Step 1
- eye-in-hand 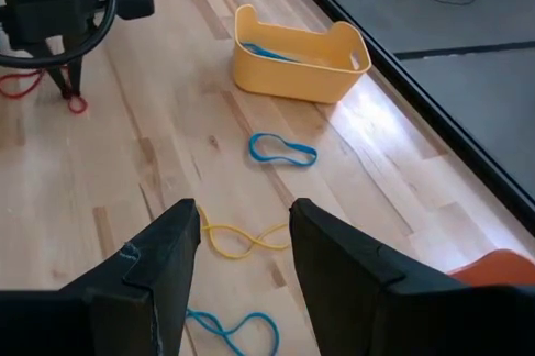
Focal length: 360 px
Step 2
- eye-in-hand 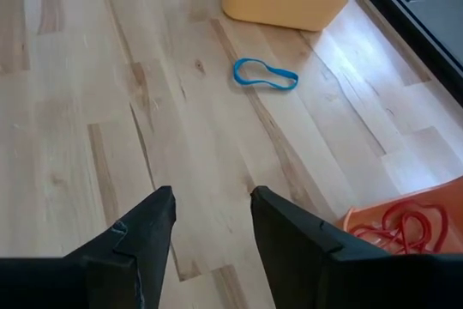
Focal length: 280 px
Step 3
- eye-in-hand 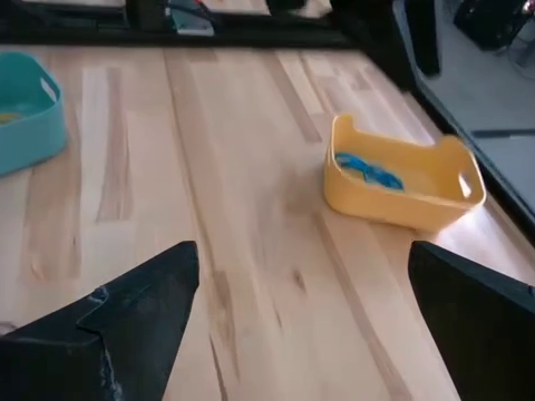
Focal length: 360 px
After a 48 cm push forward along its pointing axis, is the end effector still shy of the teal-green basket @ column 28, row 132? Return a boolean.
false

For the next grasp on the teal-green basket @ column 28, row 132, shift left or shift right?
left

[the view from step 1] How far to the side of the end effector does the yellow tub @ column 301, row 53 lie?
10.1 cm right

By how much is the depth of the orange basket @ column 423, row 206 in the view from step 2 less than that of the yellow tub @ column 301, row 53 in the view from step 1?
24.3 cm

